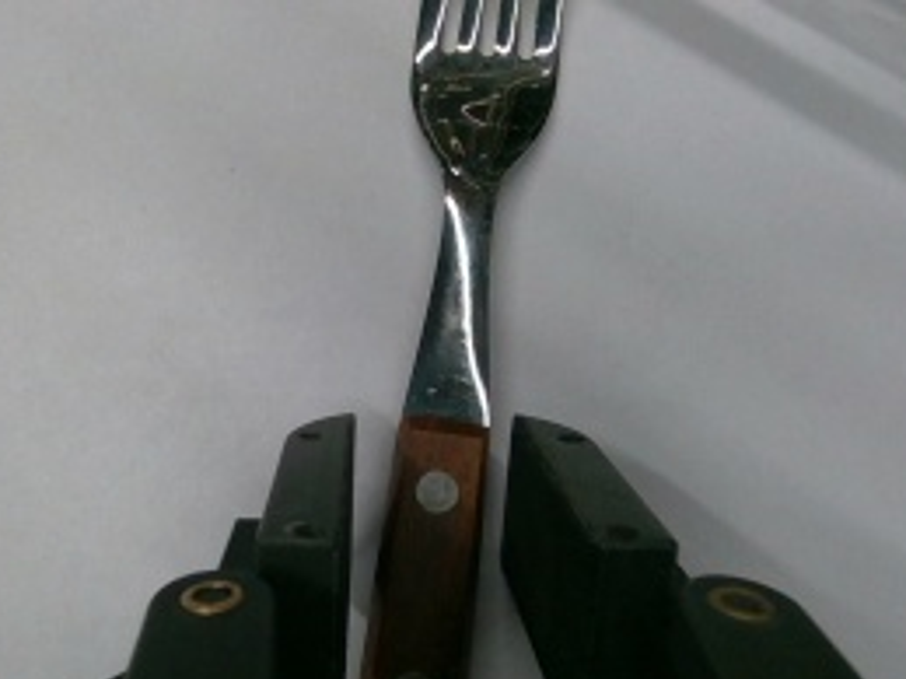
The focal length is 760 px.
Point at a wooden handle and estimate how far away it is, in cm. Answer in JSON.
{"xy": [414, 659], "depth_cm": 8.6}
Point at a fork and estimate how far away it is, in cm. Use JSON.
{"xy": [484, 85], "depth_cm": 12.7}
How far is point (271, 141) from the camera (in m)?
0.13
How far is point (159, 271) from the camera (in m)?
0.12
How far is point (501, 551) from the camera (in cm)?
9.3
